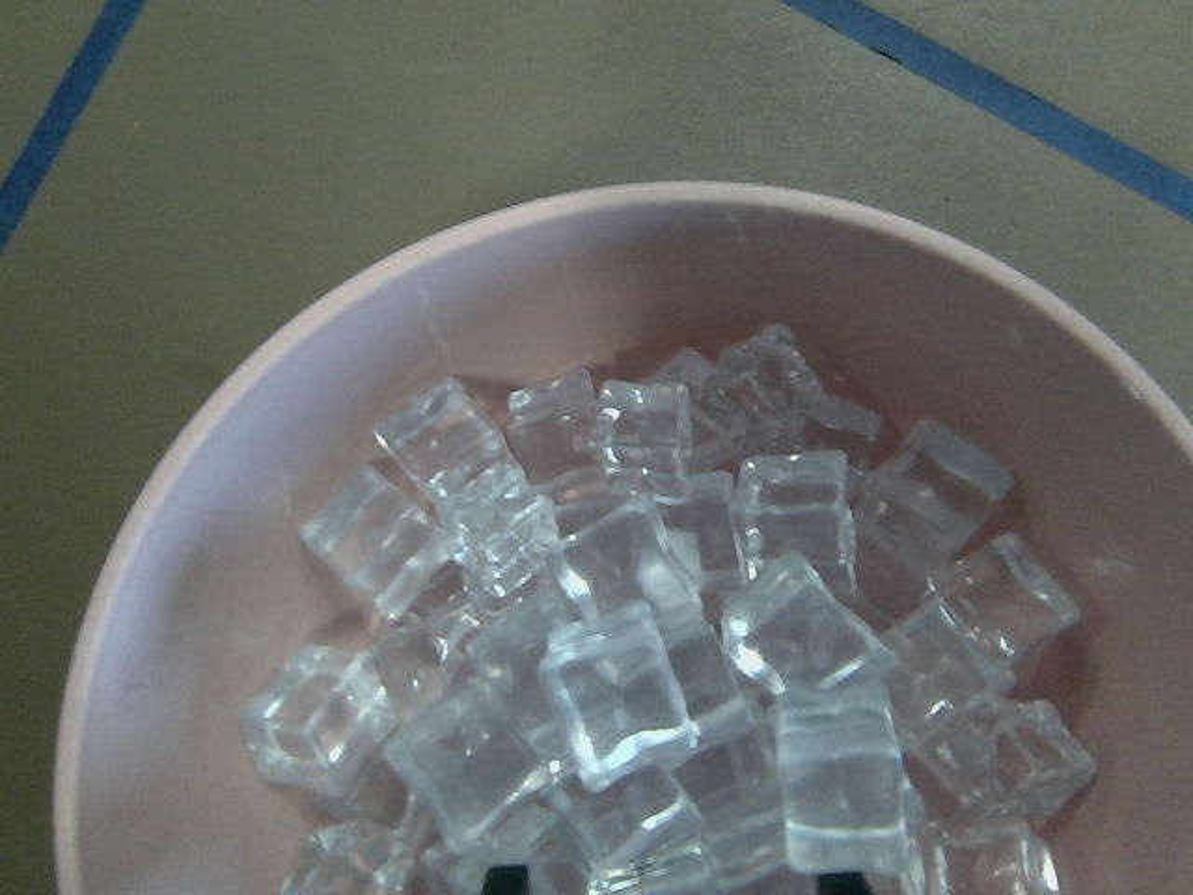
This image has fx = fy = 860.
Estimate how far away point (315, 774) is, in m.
0.185
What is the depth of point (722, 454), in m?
0.184
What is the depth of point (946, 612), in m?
0.177
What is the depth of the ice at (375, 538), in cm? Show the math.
Real size ≈ 2.6 cm
Edge pixels: (334, 497), (420, 583)
Size in pixels = √((420 − 334)² + (583 − 497)²) = 122 px
Distance from the camera = focal length × real size ÷ size in pixels = 860 × 2.6 ÷ 122 = 18.3 cm
